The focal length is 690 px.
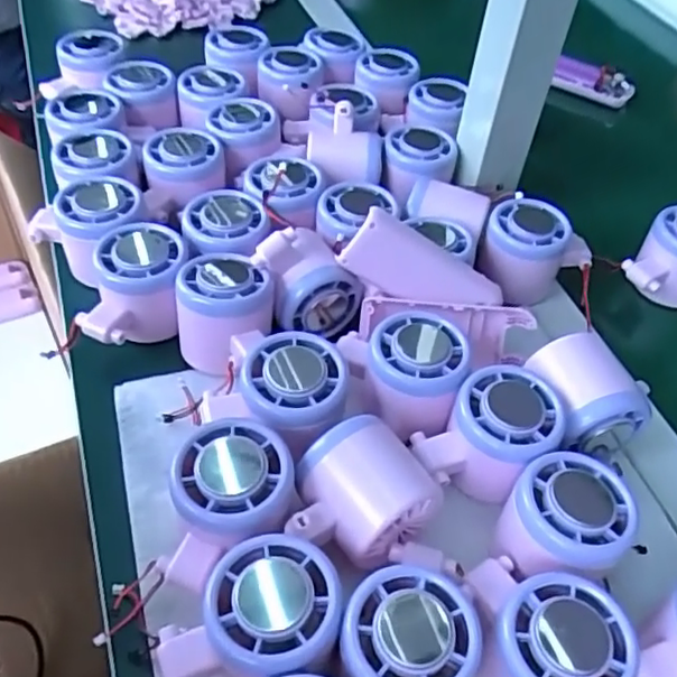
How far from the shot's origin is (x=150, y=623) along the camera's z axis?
12.92 inches

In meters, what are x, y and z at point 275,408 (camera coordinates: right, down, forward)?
(-0.031, 0.034, 0.341)

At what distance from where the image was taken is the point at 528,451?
335 millimetres

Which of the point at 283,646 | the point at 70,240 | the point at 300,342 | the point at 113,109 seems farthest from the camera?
the point at 113,109

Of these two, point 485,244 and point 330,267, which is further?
point 485,244

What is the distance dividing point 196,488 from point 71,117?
1.092 feet

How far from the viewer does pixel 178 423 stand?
39.0 cm

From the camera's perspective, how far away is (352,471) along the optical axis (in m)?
0.327

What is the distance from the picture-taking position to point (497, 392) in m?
0.357

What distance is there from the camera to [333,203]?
0.463 m

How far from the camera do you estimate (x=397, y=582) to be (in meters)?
0.285

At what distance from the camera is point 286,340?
1.197 ft

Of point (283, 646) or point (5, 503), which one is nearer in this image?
point (283, 646)

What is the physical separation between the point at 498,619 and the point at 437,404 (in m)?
0.110

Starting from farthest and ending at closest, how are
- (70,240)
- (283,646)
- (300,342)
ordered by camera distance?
(70,240) → (300,342) → (283,646)

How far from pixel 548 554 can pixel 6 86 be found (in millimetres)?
1160

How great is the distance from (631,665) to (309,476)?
155mm

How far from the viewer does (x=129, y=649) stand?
0.320m

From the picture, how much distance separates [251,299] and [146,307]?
70 millimetres

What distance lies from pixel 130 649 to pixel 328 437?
5.21 inches

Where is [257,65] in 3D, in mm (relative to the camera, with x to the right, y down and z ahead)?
(-69, -232, 593)

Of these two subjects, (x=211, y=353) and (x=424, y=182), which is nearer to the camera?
(x=211, y=353)

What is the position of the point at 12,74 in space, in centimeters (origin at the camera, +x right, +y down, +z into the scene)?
(-51.6, -41.8, 111.3)
